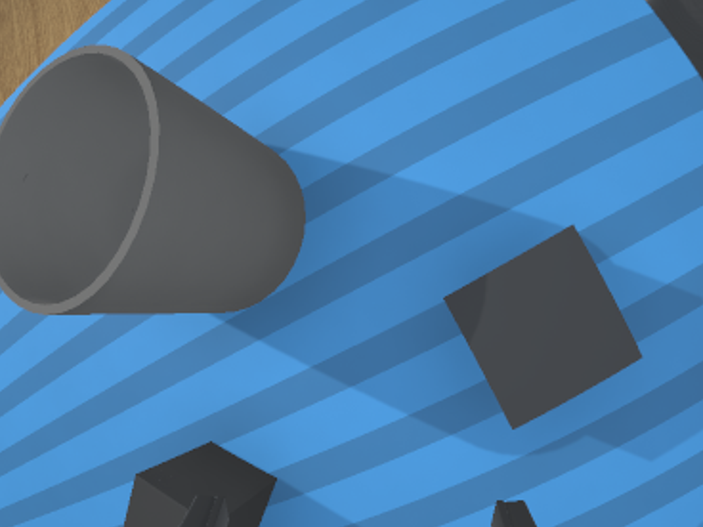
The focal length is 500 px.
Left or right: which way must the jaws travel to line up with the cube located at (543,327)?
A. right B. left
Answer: A.
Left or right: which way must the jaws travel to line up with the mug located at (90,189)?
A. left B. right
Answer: A.
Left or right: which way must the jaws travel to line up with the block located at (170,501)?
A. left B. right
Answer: A.
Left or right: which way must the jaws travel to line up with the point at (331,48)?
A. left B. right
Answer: A.
